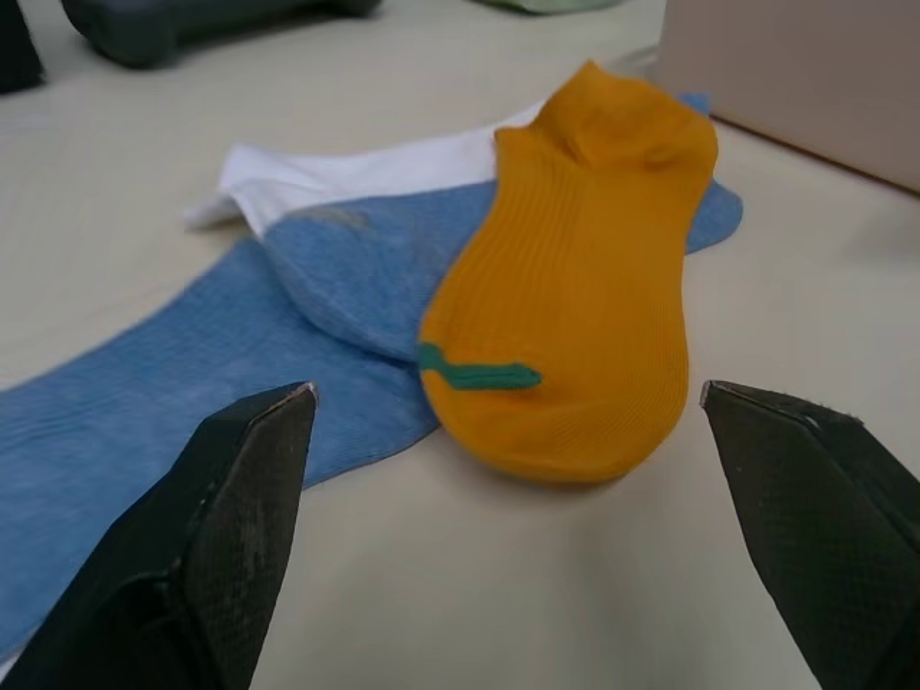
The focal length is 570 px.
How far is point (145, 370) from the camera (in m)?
0.167
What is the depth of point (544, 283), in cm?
19.2
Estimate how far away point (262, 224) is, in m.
0.203
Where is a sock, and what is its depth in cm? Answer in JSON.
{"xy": [554, 362], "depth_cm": 16.8}
